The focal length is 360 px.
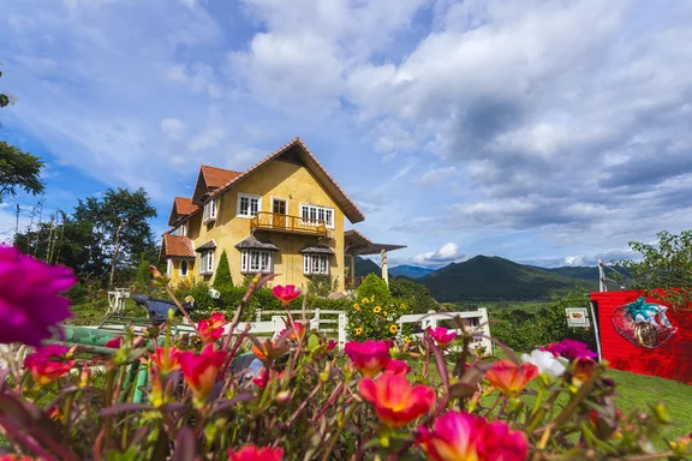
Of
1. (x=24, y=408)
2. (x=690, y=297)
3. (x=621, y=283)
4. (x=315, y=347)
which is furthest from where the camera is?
(x=621, y=283)

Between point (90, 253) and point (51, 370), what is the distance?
3477 centimetres

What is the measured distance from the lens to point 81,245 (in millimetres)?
27702

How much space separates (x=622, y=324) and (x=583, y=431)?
9843mm

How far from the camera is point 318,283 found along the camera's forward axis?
16482 millimetres

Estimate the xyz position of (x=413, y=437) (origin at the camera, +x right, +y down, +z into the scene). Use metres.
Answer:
(0.11, 0.32, 0.56)

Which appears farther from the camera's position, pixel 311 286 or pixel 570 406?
pixel 311 286

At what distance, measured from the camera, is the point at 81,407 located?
1.99 ft

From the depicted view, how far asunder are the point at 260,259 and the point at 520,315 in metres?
10.8

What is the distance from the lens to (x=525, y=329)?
36.4 feet

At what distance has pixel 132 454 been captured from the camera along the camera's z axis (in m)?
0.40

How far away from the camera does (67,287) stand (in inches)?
15.8

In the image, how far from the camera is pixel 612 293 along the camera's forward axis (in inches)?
332

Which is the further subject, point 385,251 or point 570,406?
point 385,251

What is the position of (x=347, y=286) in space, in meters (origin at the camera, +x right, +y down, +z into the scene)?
(0.08, 2.98, 19.22)

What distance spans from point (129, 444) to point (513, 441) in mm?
520

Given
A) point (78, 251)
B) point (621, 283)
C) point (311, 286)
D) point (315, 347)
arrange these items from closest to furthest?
point (315, 347), point (621, 283), point (311, 286), point (78, 251)

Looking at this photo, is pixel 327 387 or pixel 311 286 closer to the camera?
pixel 327 387

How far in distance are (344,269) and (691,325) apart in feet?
44.9

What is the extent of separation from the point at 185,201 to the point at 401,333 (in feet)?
61.7

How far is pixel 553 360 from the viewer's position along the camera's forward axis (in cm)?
66

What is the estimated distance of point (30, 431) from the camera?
1.22 ft

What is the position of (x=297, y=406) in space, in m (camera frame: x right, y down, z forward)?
(-0.11, 0.39, 0.79)
